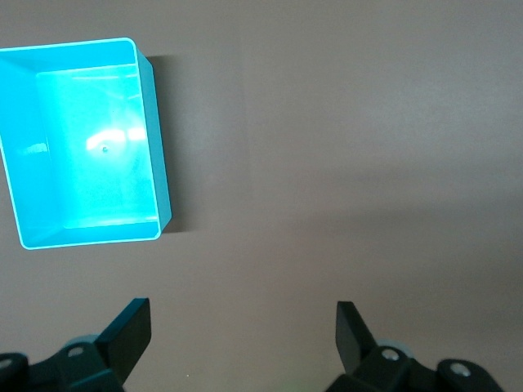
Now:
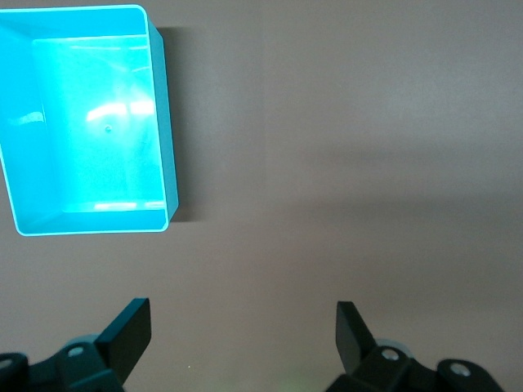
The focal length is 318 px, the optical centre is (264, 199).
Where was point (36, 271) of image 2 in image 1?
[39, 286]
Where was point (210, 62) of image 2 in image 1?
[195, 85]
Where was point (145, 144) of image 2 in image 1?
[138, 161]
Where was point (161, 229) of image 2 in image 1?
[153, 237]
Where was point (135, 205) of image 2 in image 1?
[130, 219]
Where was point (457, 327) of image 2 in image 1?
[445, 323]
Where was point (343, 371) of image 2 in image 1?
on the gripper
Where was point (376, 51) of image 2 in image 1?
[345, 67]
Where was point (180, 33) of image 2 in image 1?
[167, 61]
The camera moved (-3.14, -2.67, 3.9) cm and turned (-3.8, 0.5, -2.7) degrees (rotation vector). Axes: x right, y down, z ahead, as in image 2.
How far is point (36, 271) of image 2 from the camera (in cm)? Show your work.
Same point in image 1: (39, 286)
Lens distortion: small
Corrected for the turn = (39, 286) rotated by (3.8, -0.5, 2.7) degrees = (35, 254)
Shift in y = 254 - 271 = -17 px
Pixels from centre = 254 - 199 = 55 px
Depth = (focal length × move down - pixels from centre × move ahead) / shift = (318 × (-2.67) - 55 × 3.9) / (-17) = (-849.06 - 214.5) / (-17) = -1063.56 / (-17) = 62.6 cm
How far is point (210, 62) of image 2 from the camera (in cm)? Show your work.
Same point in image 1: (195, 85)
Lens distortion: small
Corrected for the turn = (195, 85) rotated by (3.8, -0.5, 2.7) degrees = (196, 57)
Shift in x = 196 - 210 = -14 px
Pixels from centre = 196 - 264 = -68 px
Depth = (focal length × move right - pixels from centre × move ahead) / shift = (318 × (-3.14) - (-68) × 3.9) / (-14) = (-998.52 - (-265.2)) / (-14) = -733.32 / (-14) = 52.4 cm
